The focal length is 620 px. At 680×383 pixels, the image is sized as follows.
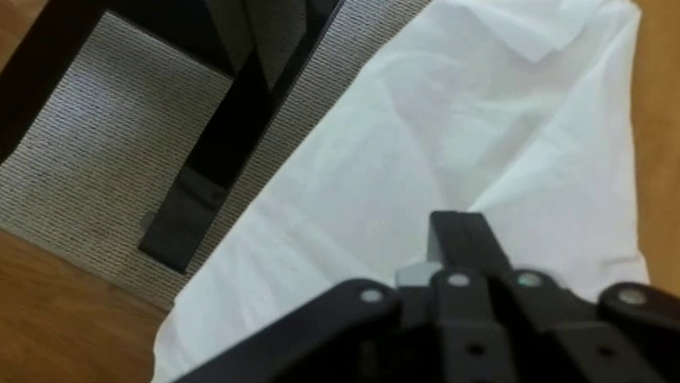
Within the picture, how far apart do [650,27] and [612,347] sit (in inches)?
5.65

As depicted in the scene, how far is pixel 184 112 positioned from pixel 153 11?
151mm

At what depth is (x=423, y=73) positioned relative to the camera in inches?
7.54

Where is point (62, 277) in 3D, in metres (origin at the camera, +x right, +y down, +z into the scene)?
(-0.414, 0.129, 0.928)

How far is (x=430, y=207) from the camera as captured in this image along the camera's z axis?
0.18 meters

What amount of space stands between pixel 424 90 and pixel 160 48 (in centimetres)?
83.6

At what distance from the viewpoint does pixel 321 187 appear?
0.19m

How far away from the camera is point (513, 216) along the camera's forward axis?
0.552 feet

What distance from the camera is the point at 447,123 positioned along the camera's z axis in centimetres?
18.9

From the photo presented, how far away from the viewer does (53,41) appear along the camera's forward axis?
0.28 meters

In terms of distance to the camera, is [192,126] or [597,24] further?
[192,126]

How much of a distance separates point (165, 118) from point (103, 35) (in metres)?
0.16

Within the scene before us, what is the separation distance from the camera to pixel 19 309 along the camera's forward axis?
0.93m

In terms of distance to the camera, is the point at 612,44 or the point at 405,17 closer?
the point at 612,44

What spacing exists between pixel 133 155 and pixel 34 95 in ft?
2.18

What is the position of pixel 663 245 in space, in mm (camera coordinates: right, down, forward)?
(102, 17, 195)

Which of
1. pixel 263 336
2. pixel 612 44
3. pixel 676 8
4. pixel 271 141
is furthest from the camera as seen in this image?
pixel 271 141

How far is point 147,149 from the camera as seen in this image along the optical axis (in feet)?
3.07

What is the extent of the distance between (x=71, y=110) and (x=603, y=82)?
90.8 cm

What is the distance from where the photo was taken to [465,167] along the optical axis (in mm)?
186

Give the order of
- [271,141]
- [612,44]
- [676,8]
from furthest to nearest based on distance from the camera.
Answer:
[271,141] > [676,8] > [612,44]

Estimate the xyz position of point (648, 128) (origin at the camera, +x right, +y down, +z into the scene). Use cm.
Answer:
(9.9, -2.0, 19.8)

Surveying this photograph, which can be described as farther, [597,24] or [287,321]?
[597,24]
